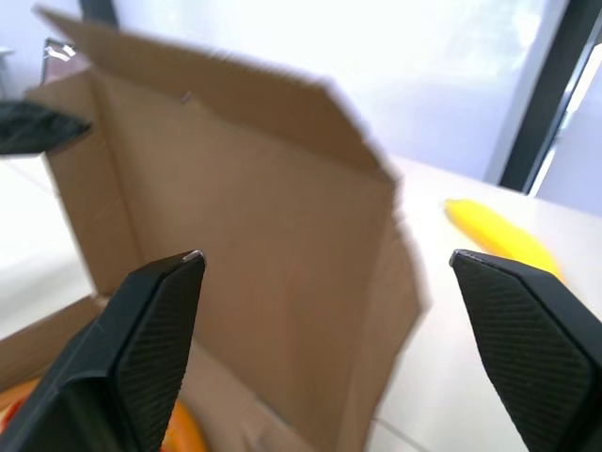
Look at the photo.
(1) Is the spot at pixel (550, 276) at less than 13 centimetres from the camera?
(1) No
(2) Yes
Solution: 2
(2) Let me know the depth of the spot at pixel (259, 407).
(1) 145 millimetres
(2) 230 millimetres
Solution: 2
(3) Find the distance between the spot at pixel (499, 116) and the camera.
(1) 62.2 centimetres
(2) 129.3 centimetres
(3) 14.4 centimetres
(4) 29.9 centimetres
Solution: 1
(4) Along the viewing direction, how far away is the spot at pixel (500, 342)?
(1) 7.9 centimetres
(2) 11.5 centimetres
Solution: 1
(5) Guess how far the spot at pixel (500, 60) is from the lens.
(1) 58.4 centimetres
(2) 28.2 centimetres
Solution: 1
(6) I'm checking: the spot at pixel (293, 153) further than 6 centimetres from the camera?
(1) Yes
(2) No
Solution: 1
